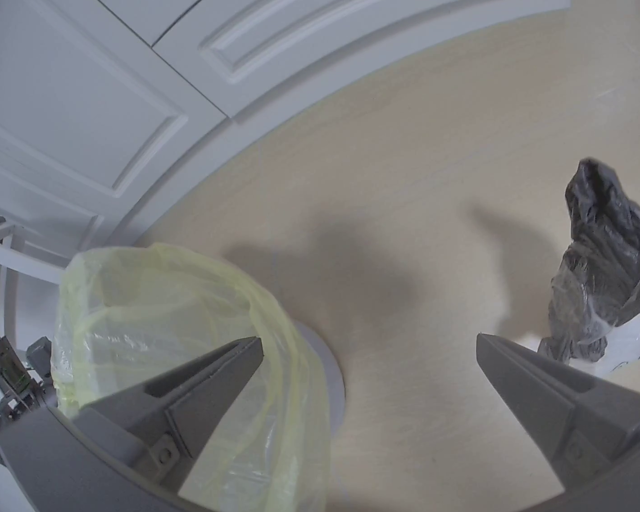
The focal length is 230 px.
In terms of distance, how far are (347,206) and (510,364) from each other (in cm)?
27.3

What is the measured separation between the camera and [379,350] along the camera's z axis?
25.2cm

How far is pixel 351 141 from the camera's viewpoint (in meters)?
0.331

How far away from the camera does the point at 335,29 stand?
10.03 inches

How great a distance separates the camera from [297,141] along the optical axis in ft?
1.279

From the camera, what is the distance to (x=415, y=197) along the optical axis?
0.264 meters

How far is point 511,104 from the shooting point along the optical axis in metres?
0.212

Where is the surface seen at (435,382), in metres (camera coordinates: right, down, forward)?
(0.115, 0.137, 0.214)

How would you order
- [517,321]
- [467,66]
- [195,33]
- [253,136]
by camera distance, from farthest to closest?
1. [253,136]
2. [467,66]
3. [195,33]
4. [517,321]

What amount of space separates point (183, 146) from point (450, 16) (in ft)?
1.817

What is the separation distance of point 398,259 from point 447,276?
6.0 cm

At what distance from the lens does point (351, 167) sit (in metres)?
0.320

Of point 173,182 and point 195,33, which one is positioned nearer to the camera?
point 195,33

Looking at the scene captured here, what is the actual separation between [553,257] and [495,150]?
0.490ft

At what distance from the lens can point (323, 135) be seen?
36.3 centimetres

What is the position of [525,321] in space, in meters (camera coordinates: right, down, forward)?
(0.201, 0.074, 0.178)

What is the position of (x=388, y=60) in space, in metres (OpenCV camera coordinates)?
(0.112, -0.353, 0.320)

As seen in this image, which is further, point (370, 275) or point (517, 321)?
point (370, 275)

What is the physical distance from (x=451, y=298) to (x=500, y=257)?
0.070 m

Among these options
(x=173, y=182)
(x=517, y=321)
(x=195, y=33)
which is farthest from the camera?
(x=173, y=182)

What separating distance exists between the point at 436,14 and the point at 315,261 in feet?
1.495

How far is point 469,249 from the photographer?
221 mm
